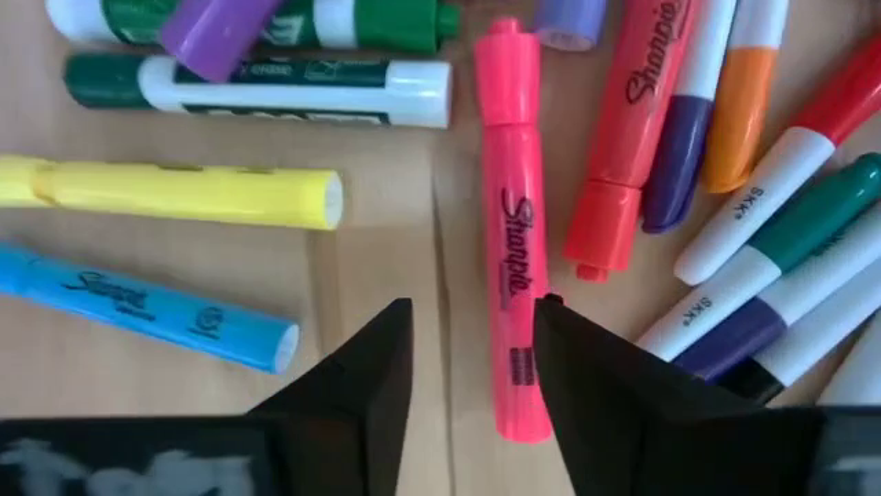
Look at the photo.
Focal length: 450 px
To push the yellow marker at <267, 197> away from the orange marker at <760, 19>, which side of the yellow marker at <267, 197> does my hand go on, right or left, from the camera's view?
[A] right
[B] left
[A] right

From which side should air be blown at the yellow marker at <267, 197> to move it toward the photo's middle, left or right?
[A] right
[B] left
[B] left

If the two objects switched spots, which would shift left in the camera's view, the teal marker at <843, 193> or the blue marker at <252, 338>?
[A] the blue marker
[B] the teal marker
[B] the teal marker

Between the blue marker at <252, 338> and the image centre, which has the larger pixel x-coordinate, the object or the centre?
[A] the centre
[B] the object
[A] the centre

If a loop walks image rows from top to bottom, which of the teal marker at <843, 193> or the orange marker at <760, 19> does it hit last?
[A] the orange marker
[B] the teal marker
[B] the teal marker

Which has less clearance from the photo's top edge, the teal marker at <843, 193> or the blue marker at <252, 338>?
[A] the blue marker
[B] the teal marker
[B] the teal marker

